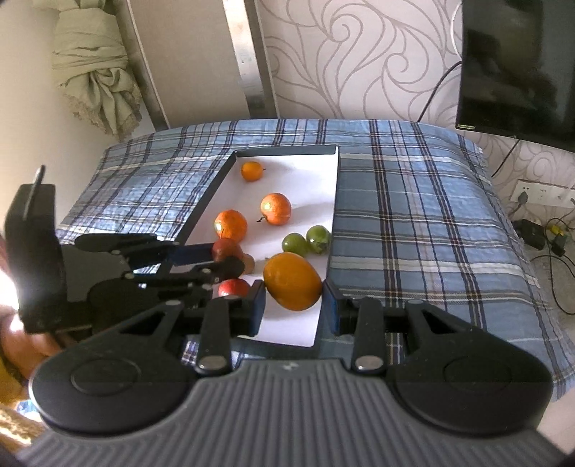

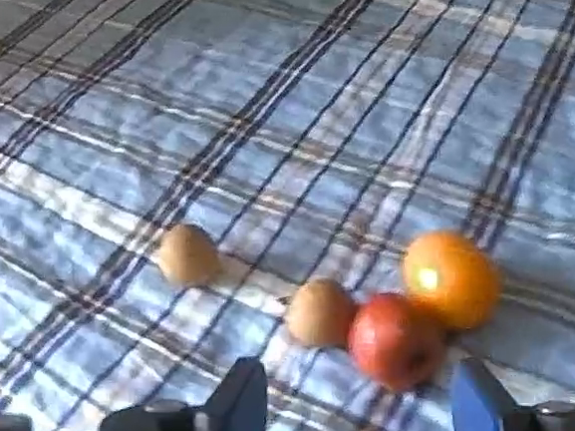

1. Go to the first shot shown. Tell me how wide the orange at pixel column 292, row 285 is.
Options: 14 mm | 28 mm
28 mm
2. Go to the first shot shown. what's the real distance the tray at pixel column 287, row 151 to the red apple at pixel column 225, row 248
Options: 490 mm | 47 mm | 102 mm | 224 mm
224 mm
